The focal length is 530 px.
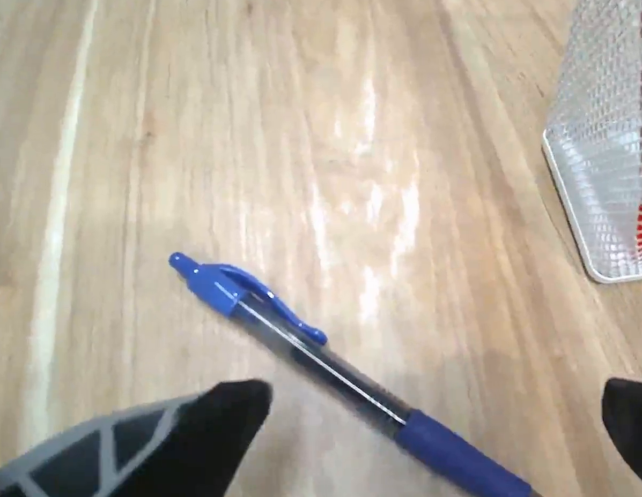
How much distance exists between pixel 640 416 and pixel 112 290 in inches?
6.07

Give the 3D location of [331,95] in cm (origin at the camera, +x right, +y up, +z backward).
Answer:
(0.3, 6.2, -21.3)

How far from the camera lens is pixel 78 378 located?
161 mm

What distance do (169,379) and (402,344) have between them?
0.069 m

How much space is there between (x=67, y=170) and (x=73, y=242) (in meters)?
0.032

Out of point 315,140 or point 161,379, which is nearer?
point 161,379

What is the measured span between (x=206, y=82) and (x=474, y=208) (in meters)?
0.119

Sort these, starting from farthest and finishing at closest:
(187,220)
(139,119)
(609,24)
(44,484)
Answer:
1. (139,119)
2. (187,220)
3. (609,24)
4. (44,484)

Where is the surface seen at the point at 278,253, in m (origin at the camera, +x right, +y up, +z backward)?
(-0.015, -0.002, -0.178)

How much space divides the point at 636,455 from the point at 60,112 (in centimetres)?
22.6

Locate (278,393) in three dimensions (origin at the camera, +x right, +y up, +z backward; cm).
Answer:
(-1.3, -4.2, -15.5)

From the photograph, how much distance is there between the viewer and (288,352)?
0.155 meters

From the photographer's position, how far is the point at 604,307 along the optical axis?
161 mm

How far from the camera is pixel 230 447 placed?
3.94 inches

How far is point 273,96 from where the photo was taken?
0.213 meters

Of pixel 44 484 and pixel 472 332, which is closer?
pixel 44 484

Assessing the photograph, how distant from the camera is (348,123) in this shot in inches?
8.07

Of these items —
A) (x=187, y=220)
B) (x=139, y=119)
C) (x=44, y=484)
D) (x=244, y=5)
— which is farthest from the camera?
(x=244, y=5)

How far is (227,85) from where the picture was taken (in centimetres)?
21.7

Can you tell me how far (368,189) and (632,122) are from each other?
93mm

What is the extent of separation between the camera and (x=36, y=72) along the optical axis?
22.6 cm

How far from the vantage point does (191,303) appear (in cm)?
17.1

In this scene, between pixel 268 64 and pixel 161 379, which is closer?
pixel 161 379
